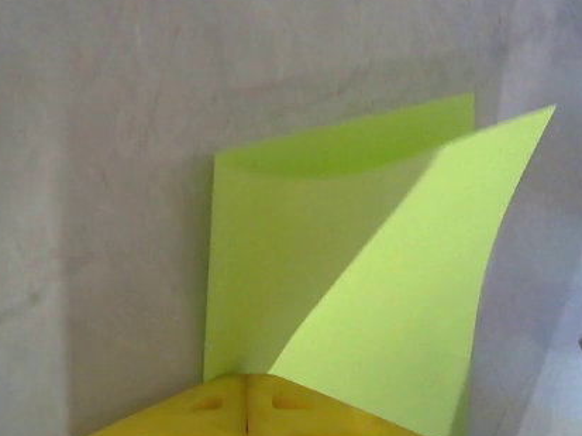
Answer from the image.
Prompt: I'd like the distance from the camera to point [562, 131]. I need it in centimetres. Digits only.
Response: 19.6

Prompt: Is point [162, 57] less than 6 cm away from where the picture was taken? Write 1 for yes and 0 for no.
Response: 0

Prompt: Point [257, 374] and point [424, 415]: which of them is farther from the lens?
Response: point [424, 415]

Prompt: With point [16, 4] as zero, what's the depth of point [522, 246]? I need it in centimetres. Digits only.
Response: 12.5

